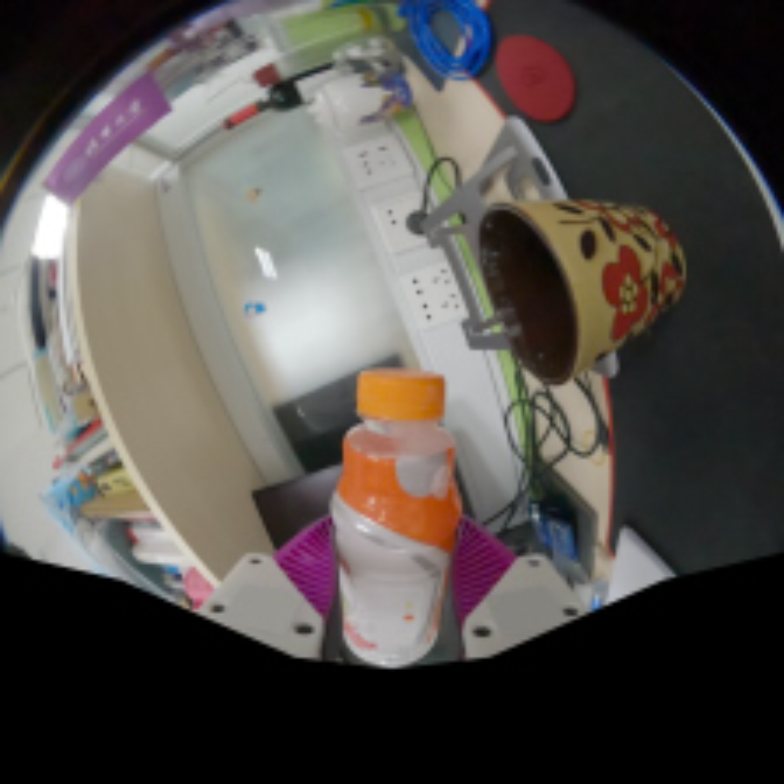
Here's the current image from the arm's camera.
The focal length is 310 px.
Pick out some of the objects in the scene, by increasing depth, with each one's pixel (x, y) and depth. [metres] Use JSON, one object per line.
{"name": "floral cup", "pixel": [572, 281], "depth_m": 0.083}
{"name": "black cable", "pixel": [418, 218], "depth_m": 0.362}
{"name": "white power strip", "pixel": [386, 180], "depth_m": 0.367}
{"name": "black cable", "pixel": [544, 400], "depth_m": 0.386}

